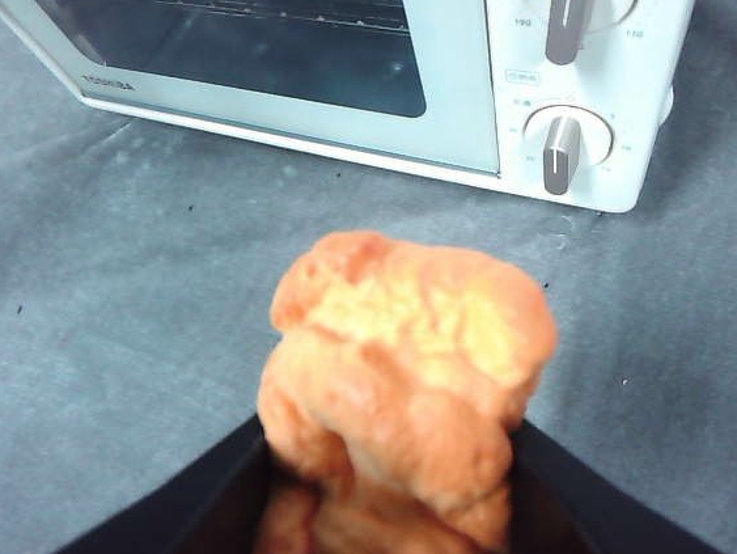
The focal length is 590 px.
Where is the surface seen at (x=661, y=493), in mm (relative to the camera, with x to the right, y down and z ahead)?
(126, 93, 252)

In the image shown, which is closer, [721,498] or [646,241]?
[721,498]

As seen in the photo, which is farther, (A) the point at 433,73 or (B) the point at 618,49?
(A) the point at 433,73

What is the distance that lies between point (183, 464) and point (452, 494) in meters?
0.253

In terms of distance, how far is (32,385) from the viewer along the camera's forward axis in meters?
0.355

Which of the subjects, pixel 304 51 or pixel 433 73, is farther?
pixel 304 51

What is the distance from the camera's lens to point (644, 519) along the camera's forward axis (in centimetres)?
7.6

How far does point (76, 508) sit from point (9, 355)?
11.4 cm

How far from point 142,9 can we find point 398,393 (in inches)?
15.92

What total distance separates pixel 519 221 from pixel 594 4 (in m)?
0.151

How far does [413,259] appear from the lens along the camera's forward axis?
108mm

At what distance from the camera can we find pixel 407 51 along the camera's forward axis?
0.249 m

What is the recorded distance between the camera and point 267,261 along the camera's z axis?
1.167 feet

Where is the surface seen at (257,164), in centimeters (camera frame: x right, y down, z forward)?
(-7.4, -7.5, 39.3)

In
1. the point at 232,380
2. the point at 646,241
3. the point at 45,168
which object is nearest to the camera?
the point at 646,241

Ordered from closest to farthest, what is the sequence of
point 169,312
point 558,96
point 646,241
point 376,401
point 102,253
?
point 376,401 < point 558,96 < point 646,241 < point 169,312 < point 102,253

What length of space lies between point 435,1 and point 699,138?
192 millimetres

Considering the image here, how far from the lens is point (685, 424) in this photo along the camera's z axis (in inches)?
10.30

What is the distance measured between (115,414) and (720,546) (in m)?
0.301

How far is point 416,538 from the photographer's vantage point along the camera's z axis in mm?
92

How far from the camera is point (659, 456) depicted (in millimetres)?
258

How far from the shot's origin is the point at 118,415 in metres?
0.332

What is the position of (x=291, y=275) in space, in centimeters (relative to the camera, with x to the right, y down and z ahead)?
(-1.5, 0.0, 11.2)
